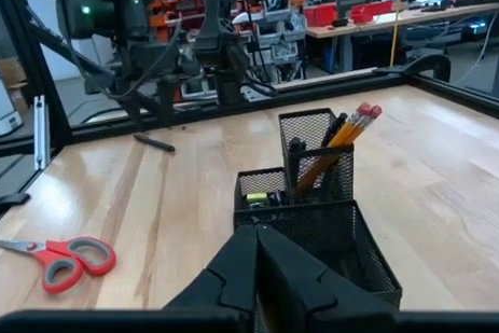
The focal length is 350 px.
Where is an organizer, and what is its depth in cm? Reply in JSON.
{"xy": [305, 124], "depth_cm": 35.7}
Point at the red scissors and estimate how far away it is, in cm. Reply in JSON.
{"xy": [56, 253], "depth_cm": 36.3}
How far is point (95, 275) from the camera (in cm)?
33.4
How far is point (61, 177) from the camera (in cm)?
56.6
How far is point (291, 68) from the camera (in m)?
2.141
